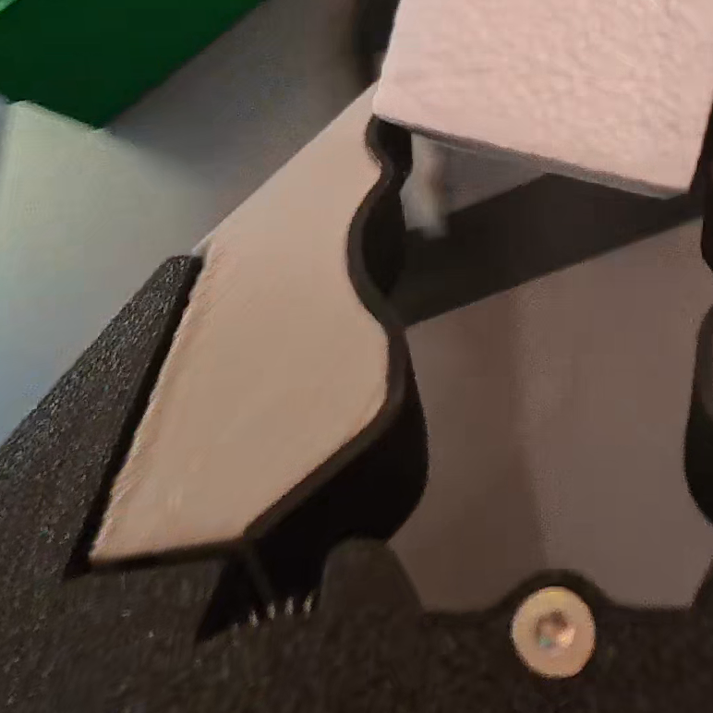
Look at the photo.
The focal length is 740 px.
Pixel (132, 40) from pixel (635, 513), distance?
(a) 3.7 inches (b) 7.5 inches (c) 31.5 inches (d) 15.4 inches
(d)

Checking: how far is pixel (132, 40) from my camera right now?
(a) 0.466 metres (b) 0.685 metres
(a)

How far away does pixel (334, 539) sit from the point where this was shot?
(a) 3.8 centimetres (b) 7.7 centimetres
(b)

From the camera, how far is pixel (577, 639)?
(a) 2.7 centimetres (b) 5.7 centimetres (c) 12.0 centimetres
(b)

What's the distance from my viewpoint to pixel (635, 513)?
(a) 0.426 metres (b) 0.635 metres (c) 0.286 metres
(c)

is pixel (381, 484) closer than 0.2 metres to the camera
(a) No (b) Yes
(b)

